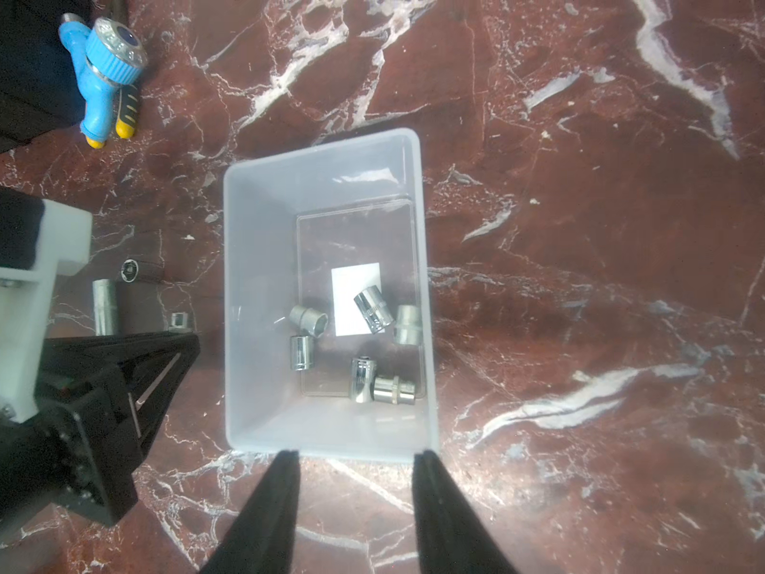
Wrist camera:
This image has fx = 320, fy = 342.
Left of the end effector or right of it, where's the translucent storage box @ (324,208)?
left
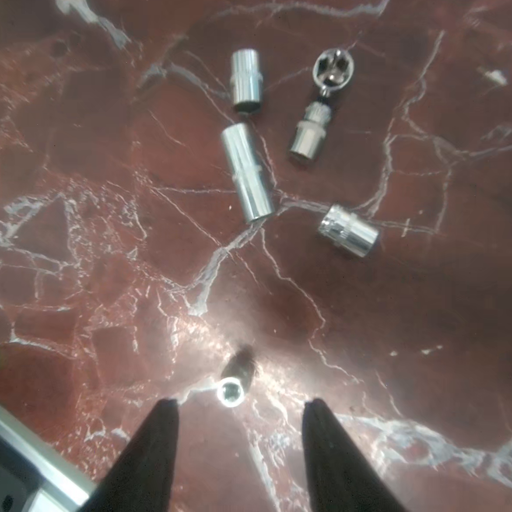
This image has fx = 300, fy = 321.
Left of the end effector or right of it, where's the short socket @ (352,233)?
right
